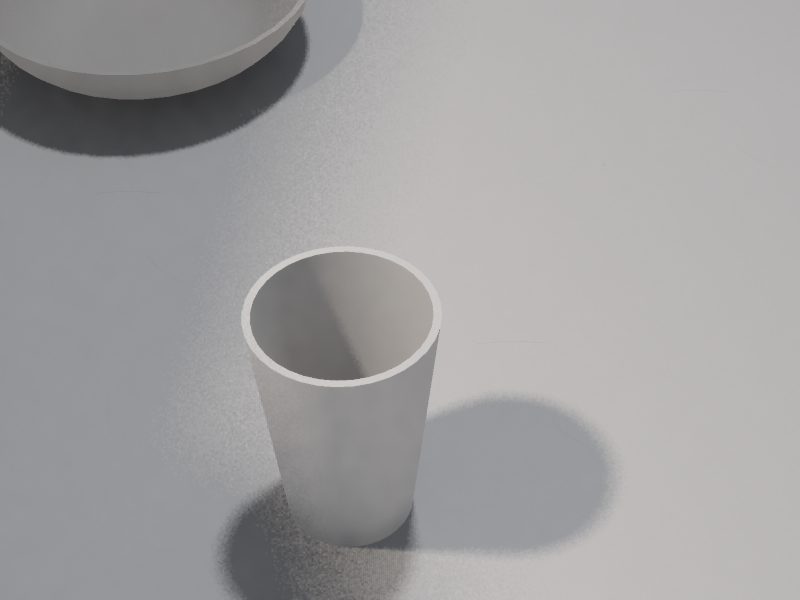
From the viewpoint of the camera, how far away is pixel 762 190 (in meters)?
0.792

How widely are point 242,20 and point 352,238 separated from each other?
18.3 cm

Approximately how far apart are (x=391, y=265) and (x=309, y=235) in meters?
0.169

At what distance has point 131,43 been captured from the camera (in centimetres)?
87.8

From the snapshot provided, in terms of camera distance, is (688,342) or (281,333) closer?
(281,333)

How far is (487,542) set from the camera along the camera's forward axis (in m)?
0.642

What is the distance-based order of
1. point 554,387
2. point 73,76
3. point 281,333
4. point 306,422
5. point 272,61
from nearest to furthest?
point 306,422
point 281,333
point 554,387
point 73,76
point 272,61

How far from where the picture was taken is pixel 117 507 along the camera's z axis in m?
0.656

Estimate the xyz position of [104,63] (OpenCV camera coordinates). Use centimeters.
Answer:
(-15.5, -12.4, 86.5)

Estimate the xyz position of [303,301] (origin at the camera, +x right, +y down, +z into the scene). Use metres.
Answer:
(-0.036, 0.001, 0.620)

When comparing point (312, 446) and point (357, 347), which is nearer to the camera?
point (312, 446)

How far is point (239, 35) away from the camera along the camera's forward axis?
2.890 ft

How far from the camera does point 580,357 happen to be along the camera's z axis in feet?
2.340

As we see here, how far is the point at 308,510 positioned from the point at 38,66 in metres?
0.294

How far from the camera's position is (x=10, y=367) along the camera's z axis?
2.337 ft

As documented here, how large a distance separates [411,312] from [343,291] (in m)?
0.029

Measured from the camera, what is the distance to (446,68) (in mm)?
866
